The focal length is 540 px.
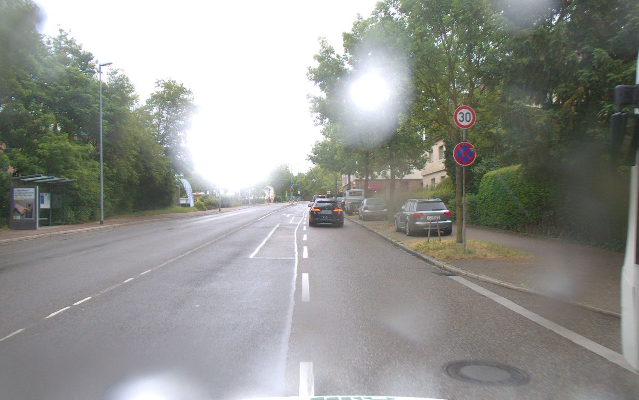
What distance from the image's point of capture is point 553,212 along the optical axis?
44.8 ft

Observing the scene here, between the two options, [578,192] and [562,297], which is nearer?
[562,297]

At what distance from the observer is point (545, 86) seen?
40.6 feet

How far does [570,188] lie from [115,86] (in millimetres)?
36916

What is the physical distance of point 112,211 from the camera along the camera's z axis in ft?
144

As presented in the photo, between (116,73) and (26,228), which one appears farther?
(116,73)

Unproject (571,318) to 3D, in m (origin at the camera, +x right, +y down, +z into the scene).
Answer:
(3.35, 1.58, 7.30)

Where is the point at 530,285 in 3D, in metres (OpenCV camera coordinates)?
(3.69, 1.51, 9.63)

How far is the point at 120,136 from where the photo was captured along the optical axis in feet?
136

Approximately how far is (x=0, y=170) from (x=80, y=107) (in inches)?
376

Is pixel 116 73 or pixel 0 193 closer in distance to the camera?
pixel 0 193

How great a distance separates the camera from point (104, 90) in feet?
137

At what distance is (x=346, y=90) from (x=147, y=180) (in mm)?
30644

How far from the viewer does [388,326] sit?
6.59 m

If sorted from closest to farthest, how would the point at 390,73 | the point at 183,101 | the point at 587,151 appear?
the point at 587,151 → the point at 390,73 → the point at 183,101

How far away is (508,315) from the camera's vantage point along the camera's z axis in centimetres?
731

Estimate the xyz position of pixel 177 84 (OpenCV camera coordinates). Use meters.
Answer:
(-14.18, -10.29, 51.60)

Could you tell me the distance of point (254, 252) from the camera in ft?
49.9

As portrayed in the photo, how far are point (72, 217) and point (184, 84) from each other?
22.1 metres

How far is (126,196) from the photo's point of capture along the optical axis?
158 ft

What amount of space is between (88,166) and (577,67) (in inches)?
1366

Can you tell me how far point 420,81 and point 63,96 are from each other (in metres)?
32.0

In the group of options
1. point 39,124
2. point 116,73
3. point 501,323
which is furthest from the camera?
point 116,73
